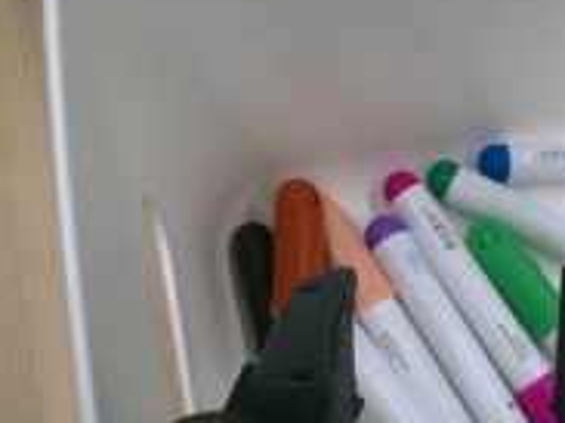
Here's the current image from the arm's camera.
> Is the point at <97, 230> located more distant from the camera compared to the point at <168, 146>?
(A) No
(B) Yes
(A)
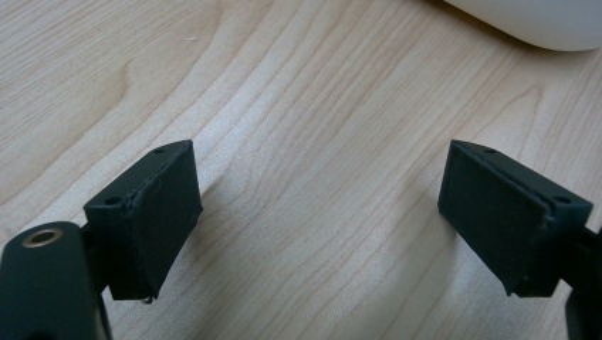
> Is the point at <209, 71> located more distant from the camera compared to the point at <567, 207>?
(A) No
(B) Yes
(B)
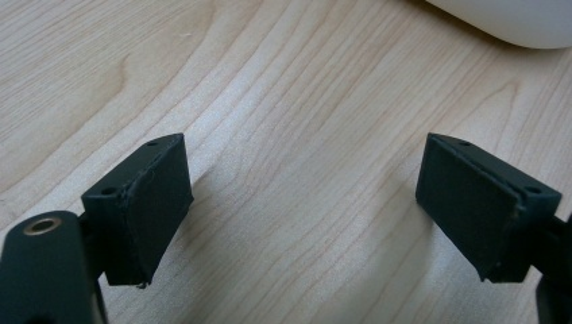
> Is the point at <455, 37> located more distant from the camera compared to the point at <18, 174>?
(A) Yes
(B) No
(A)
